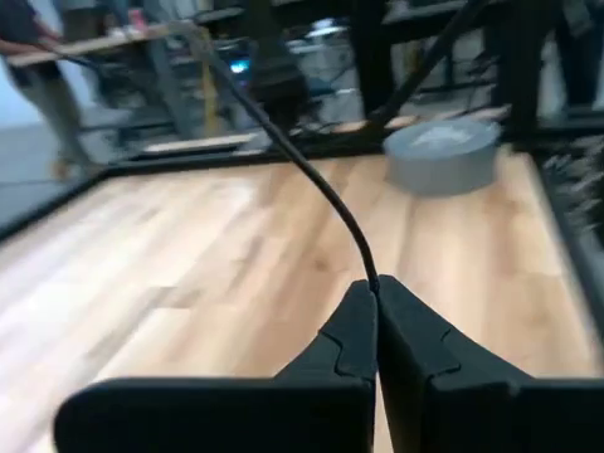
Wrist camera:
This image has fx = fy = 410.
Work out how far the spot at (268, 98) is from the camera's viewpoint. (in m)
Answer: 0.624 meters
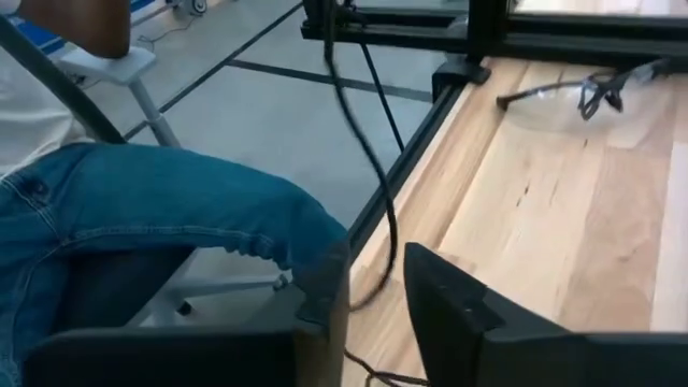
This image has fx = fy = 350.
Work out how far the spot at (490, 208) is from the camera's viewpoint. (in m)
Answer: 0.278 meters
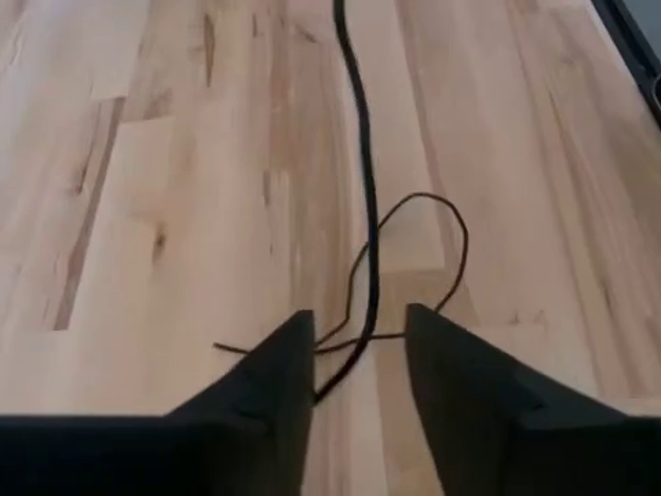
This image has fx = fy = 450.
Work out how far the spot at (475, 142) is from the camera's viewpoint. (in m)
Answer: 0.288 meters
